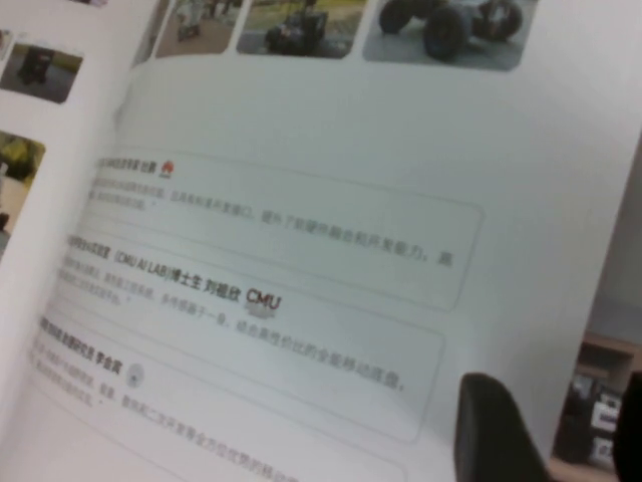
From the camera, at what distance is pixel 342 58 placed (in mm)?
163

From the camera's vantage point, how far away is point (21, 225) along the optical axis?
0.248m

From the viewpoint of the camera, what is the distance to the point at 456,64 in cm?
14.7

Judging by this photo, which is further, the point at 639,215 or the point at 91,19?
the point at 91,19

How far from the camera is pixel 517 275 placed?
130mm

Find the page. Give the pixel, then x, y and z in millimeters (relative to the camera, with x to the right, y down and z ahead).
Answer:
[301, 202], at (-5, -13, 156)

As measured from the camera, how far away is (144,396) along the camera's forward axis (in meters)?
0.167

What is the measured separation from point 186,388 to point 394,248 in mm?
67

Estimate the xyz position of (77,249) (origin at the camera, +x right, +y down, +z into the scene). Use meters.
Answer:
(-0.081, -0.002, 0.206)

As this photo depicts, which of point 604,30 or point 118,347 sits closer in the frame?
point 604,30

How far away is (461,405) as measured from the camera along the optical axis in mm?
109

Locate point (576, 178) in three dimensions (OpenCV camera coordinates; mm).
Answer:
(54, -16, 130)

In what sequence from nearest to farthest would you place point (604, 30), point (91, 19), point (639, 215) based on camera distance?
point (604, 30) < point (639, 215) < point (91, 19)

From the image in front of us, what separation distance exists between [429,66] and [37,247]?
0.172 metres

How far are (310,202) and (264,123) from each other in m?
0.030

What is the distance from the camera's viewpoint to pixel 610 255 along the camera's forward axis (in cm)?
16.4

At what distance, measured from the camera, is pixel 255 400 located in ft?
0.491

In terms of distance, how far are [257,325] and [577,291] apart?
7.5 centimetres
